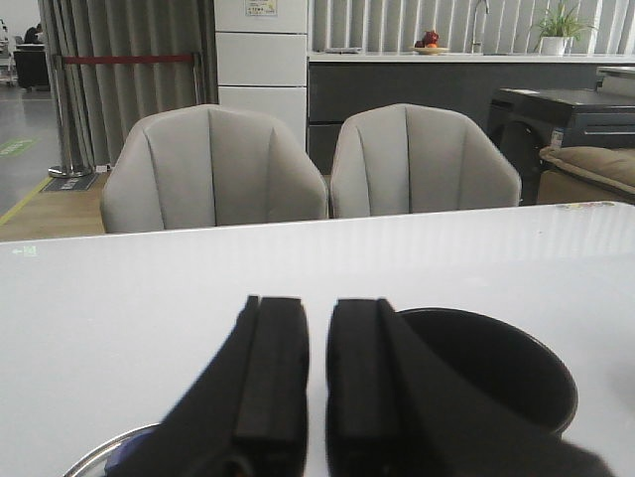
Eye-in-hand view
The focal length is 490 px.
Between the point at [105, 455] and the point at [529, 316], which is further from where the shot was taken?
the point at [529, 316]
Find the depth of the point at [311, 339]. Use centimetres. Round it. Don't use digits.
fifty-seven centimetres
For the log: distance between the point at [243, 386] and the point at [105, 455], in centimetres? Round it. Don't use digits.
forty centimetres
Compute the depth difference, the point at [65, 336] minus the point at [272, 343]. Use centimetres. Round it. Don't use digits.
forty-seven centimetres
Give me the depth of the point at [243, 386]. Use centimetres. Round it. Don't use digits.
eight centimetres
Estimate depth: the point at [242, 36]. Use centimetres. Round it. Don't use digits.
two hundred ninety-nine centimetres
